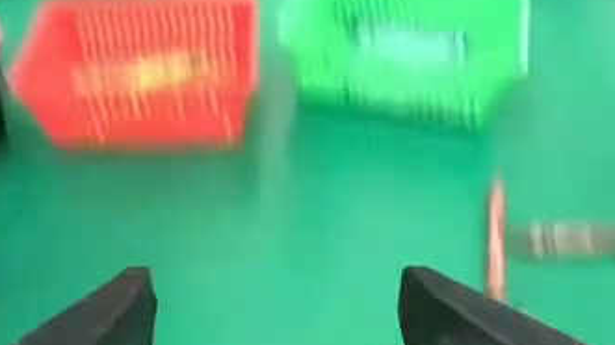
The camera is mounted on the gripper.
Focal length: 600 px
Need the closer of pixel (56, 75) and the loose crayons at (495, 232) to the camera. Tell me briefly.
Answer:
The loose crayons at (495, 232), by the look of it.
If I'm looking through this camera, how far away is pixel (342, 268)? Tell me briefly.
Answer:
Somewhere near 32.9 centimeters.
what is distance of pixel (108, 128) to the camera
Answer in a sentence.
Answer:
I'd estimate 37.6 centimeters.
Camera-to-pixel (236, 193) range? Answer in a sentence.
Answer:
It's roughly 36.5 centimeters from the lens.
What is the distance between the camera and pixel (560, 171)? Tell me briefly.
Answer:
Close to 39.2 centimeters.
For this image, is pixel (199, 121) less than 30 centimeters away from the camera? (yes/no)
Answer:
No.
